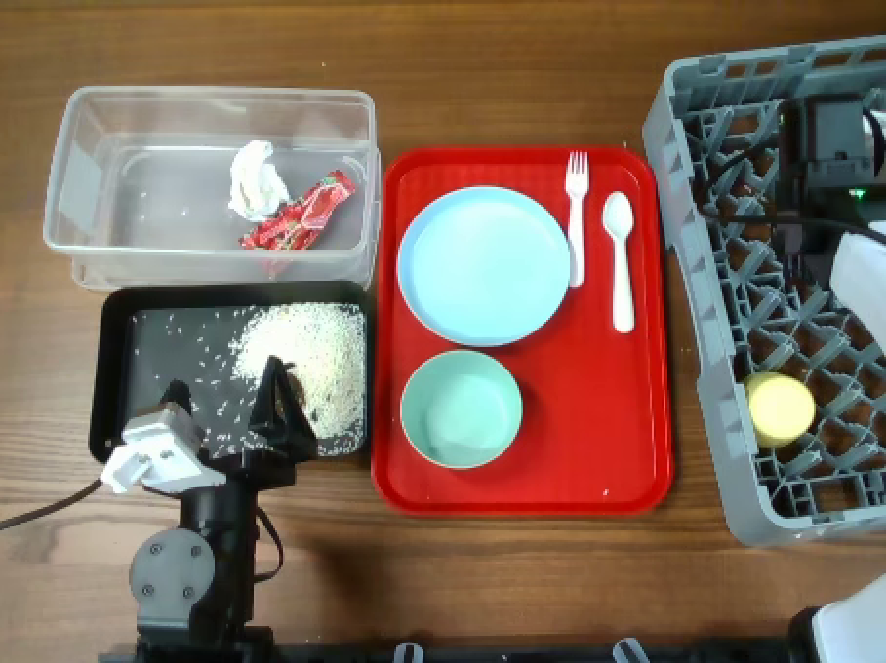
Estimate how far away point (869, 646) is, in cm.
60.3
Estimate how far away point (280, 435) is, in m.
0.69
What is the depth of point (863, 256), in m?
0.57
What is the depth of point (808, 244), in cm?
61.7
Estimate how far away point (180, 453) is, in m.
0.69
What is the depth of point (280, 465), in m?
0.71
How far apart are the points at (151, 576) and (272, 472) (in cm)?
13.0
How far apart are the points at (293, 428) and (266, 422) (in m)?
0.04
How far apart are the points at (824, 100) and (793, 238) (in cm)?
10.9
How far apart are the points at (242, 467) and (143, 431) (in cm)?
11.0
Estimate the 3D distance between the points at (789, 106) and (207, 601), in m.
0.55
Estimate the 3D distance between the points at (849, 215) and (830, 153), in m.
0.08
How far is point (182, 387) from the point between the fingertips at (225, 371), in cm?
4.7
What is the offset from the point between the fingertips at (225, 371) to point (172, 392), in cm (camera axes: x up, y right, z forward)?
-1.8, -4.5, 0.3
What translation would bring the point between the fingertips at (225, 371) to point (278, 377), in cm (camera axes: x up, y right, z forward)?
-0.4, 4.9, -1.8
